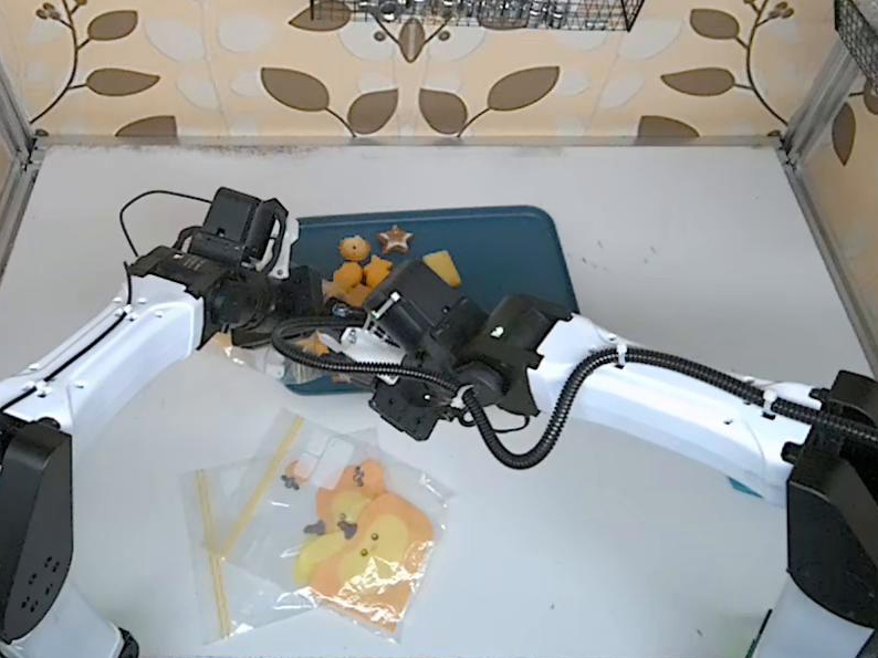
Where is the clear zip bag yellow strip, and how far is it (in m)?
(253, 510), 0.885 m
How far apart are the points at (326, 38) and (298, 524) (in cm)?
63.6
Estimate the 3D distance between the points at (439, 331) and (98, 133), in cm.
80.8
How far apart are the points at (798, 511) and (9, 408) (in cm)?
45.3
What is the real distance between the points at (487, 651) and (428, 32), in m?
0.753
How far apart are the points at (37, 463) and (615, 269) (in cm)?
82.4
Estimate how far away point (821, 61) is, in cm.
116.1
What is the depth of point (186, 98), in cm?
121.3
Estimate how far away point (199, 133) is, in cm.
126.1
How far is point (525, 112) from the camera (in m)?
1.217
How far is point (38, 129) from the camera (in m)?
1.269
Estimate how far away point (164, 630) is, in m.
0.843
